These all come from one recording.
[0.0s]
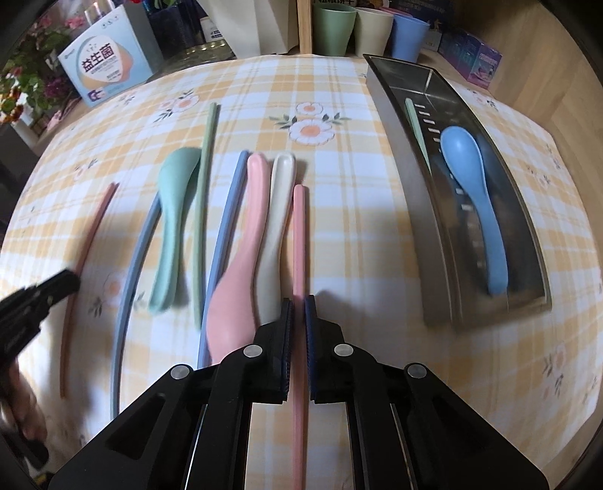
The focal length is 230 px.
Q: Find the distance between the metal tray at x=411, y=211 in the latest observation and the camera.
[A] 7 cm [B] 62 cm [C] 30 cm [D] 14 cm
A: D
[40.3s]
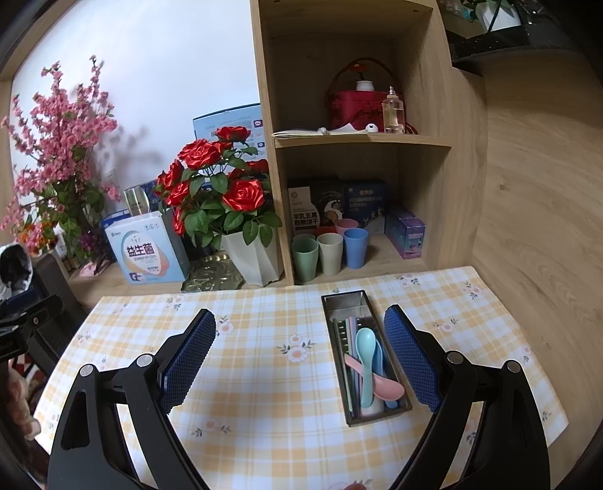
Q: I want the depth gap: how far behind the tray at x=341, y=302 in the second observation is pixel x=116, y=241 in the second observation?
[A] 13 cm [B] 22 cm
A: A
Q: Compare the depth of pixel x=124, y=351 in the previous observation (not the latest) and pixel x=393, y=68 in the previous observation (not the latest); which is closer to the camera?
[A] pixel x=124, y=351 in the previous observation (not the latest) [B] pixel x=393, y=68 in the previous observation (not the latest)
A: A
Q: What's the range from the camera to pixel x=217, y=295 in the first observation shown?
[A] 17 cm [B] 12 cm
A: B
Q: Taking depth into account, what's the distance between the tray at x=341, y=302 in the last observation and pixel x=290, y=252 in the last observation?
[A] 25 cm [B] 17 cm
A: B
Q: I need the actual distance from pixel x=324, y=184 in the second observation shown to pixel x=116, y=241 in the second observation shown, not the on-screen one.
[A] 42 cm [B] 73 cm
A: B
